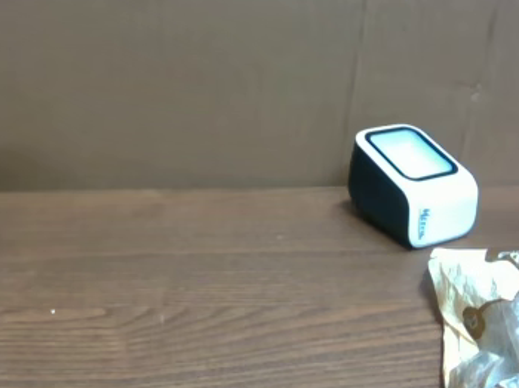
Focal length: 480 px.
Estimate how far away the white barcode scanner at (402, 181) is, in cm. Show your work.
True size: about 14.4 cm
Endpoints: (356, 140), (462, 234)
Size in the image = sqrt((462 - 356)^2 + (234 - 140)^2) = 142 px
Depth = focal length * true size / size in the image = 480 * 14.4 / 142 = 48.7 cm
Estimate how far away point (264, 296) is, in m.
0.416
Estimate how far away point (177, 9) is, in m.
0.531
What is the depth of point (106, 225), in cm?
53.6
